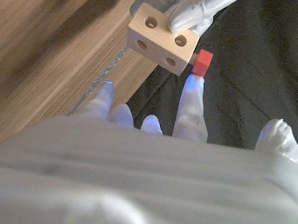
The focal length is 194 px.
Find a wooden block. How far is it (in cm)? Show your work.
Location: (162, 38)
Edges: (130, 20), (191, 58)
Size in the image = sqrt((191 - 130)^2 + (58 - 20)^2) = 72 px
True size ≈ 6.2 cm
Depth = focal length * true size / size in the image = 194 * 6.2 / 72 = 16.7 cm
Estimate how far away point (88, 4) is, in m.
0.246
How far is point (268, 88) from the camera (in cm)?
67.8
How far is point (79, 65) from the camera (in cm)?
30.8
